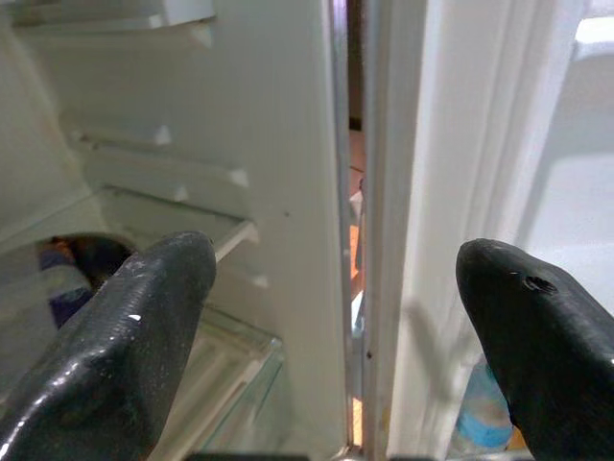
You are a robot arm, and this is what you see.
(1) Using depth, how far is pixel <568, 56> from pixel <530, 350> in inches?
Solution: 5.7
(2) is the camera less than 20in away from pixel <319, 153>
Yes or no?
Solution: yes
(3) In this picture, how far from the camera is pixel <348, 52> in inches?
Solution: 9.7
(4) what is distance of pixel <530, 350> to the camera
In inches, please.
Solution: 2.8
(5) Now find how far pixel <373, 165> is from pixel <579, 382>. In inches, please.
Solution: 9.1
